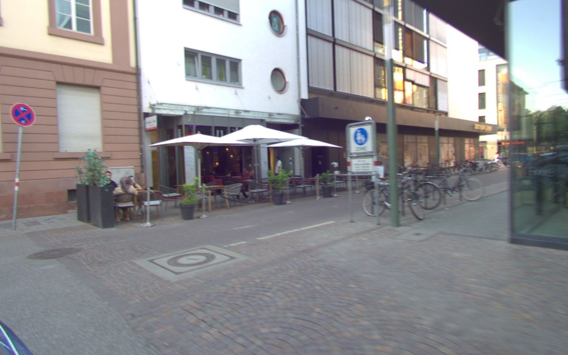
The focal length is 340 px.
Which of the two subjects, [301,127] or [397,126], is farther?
[301,127]

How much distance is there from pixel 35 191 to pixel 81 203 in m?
2.23

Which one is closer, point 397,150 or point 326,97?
point 397,150

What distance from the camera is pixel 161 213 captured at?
1087 centimetres

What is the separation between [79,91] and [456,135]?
109 ft

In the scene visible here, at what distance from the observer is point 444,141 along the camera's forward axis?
32067 mm

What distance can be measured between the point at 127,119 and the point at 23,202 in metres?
4.02

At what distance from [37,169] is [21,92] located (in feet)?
7.40

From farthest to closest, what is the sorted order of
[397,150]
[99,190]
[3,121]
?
[3,121] > [99,190] > [397,150]

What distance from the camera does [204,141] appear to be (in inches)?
419

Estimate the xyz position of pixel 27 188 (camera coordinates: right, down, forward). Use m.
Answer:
(-7.61, 0.31, 9.96)

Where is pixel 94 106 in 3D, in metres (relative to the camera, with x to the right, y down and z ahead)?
(-6.46, -2.37, 11.44)

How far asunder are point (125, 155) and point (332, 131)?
11.9 metres

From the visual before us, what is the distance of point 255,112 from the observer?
16.2m

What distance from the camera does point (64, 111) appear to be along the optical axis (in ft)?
35.5

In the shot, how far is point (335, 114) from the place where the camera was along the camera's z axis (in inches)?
726

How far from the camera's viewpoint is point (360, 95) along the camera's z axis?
72.3ft

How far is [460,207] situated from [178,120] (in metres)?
10.5

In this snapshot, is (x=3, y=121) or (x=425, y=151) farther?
(x=425, y=151)

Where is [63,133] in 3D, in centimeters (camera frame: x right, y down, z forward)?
(-711, -138, 1080)

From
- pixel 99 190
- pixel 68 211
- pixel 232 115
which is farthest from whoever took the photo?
pixel 232 115

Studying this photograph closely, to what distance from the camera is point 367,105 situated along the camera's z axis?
23326 millimetres

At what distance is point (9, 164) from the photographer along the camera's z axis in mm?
9686
